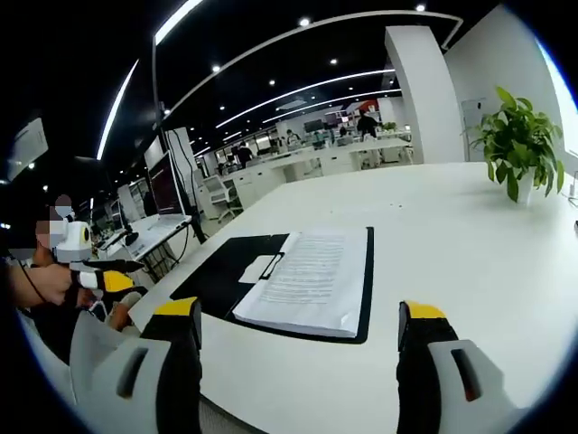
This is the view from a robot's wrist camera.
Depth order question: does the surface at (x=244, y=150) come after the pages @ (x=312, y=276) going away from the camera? Yep
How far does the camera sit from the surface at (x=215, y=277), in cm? Roughly 45.7 cm
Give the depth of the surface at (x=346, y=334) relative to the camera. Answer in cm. Roughly 22.3 cm
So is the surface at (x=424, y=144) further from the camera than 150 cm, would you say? Yep
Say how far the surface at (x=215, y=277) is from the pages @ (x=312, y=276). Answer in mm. Roughly 268 mm
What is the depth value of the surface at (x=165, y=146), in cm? Roughly 58.8 cm
